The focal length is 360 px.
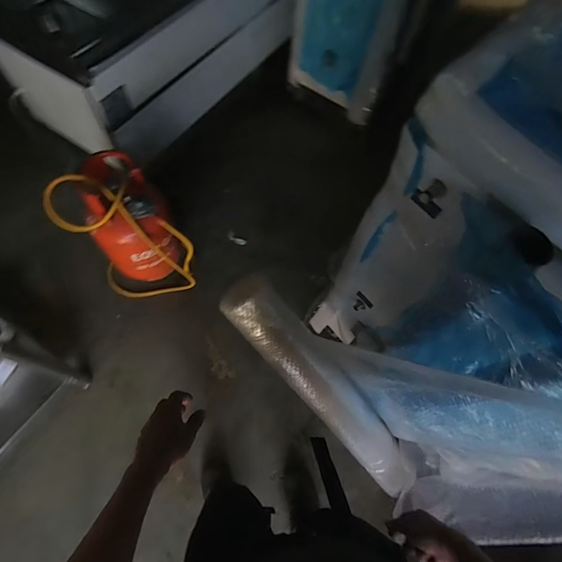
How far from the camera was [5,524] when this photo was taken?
1214 millimetres

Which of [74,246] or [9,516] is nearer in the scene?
[9,516]

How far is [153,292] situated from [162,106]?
2.481 feet

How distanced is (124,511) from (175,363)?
3.528 feet

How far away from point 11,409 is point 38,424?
10.6 cm

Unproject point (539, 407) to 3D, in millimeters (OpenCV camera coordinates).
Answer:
(421, 206, 585)

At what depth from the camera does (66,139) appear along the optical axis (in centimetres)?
169.6

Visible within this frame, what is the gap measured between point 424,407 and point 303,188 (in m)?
1.465

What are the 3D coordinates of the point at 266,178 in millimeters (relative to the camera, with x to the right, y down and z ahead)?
(-82, -581, 2032)

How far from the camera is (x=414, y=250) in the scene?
735mm

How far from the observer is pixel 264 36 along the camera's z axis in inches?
69.02

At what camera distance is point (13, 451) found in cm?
123.2

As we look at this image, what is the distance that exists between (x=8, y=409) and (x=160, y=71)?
4.314 feet

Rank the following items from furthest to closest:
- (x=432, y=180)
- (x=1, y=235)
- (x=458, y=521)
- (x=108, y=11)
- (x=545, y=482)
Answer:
(x=1, y=235) > (x=108, y=11) > (x=458, y=521) > (x=545, y=482) > (x=432, y=180)

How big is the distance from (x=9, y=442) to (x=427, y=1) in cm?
228.3

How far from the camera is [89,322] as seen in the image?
1.491m

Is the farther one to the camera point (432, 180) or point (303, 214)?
point (303, 214)

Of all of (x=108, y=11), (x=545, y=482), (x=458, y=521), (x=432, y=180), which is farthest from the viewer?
(x=108, y=11)

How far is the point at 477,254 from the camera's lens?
504 millimetres

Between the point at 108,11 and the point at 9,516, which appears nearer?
the point at 9,516

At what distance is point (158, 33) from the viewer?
1.275m

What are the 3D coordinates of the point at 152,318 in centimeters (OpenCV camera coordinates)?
(-54.1, 15.9, 151.3)

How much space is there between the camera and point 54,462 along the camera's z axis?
1.301 meters
